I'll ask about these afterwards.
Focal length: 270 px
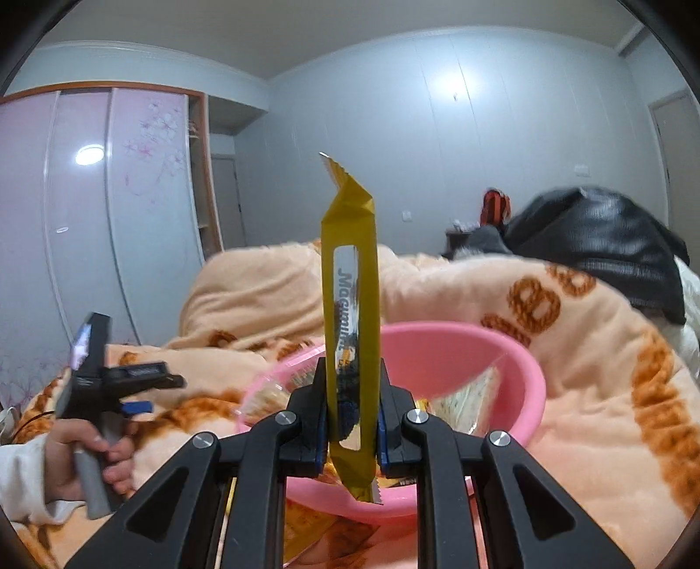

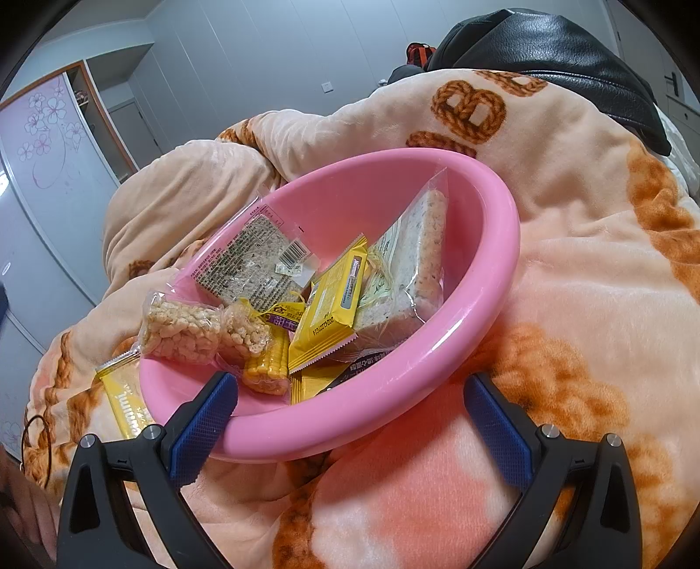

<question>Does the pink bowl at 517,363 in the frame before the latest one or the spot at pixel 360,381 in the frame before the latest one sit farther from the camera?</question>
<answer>The pink bowl at 517,363 in the frame before the latest one.</answer>
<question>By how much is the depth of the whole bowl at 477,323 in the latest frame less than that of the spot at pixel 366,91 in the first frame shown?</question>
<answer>1585 mm.</answer>
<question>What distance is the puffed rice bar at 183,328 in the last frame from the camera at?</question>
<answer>132 mm.</answer>
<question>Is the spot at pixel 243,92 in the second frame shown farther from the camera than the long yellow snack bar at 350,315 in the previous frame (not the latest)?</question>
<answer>Yes.</answer>
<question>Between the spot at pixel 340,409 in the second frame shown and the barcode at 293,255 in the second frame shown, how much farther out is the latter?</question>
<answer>187 mm.</answer>
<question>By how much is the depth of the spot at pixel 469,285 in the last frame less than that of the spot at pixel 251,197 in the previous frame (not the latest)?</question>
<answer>2128 mm.</answer>
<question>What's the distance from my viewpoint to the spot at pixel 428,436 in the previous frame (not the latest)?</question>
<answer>70 mm.</answer>
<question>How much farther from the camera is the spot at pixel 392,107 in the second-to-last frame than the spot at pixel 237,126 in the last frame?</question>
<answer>1214 mm.</answer>
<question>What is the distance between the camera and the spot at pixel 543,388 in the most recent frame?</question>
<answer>68 mm.</answer>
